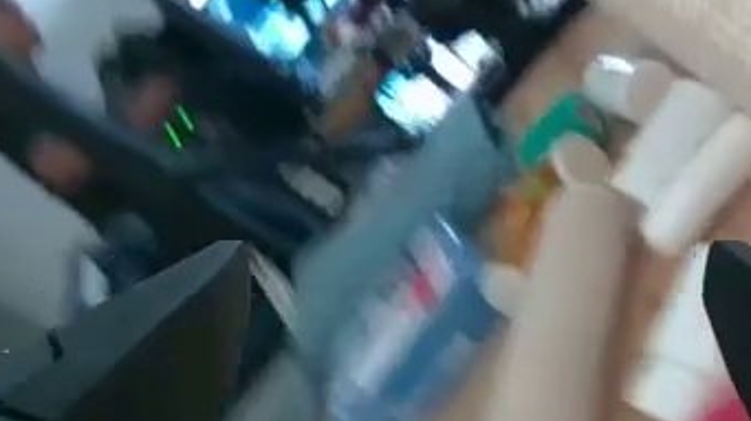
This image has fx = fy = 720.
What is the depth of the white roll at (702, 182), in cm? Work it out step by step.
Physical size ~ 2.6 cm
Endpoints: (683, 166), (725, 202)
Size in pixels = sqrt((725 - 683)**2 + (202 - 166)**2) = 55 px
Distance from the camera = focal length * physical size / size in pixels = 720 * 2.6 / 55 = 34.0 cm
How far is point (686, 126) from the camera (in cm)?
38.7
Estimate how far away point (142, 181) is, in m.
0.764
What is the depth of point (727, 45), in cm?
22.6
